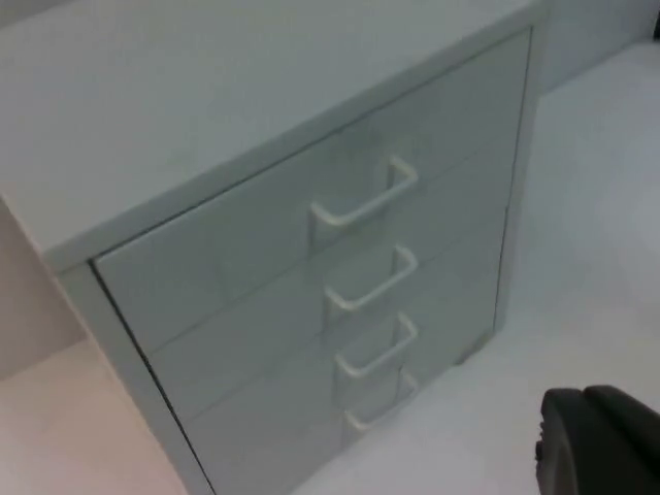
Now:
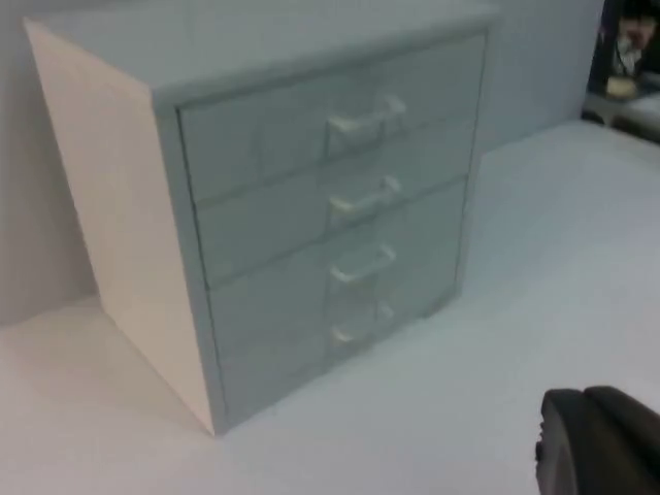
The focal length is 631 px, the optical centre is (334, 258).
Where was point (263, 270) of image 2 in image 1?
[248, 387]
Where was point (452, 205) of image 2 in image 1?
[488, 246]
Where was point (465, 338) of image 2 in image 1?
[509, 394]
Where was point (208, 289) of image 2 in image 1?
[178, 427]
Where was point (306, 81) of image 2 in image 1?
[274, 176]
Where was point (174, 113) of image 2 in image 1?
[88, 267]
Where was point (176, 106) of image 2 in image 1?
[90, 259]
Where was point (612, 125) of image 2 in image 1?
out of view
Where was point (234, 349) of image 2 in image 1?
[224, 468]
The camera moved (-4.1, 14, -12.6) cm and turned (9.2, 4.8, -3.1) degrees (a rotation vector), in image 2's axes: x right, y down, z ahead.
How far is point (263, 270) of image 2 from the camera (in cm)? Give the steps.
Match in image 1: (248, 387)
Lens distortion: small
Without the rotation = (248, 387) rotated by (-9.2, -4.8, 3.1) degrees = (178, 493)
Shift in y = 493 - 270 = 223 px
Pixels from centre = 493 - 258 = 235 px
Depth = (focal length × move down - pixels from centre × move ahead) / shift = (631 × 14 - 235 × (-12.6)) / 223 = (8834 - (-2961)) / 223 = 11795 / 223 = 52.9 cm
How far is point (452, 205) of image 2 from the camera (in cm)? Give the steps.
Match in image 1: (488, 246)
Lens distortion: small
Without the rotation = (488, 246) rotated by (-9.2, -4.8, 3.1) degrees = (432, 354)
Shift in y = 354 - 205 = 149 px
Pixels from centre = 354 - 258 = 96 px
Depth = (focal length × move down - pixels from centre × move ahead) / shift = (631 × 14 - 96 × (-12.6)) / 149 = (8834 - (-1209.6)) / 149 = 10043.6 / 149 = 67.4 cm
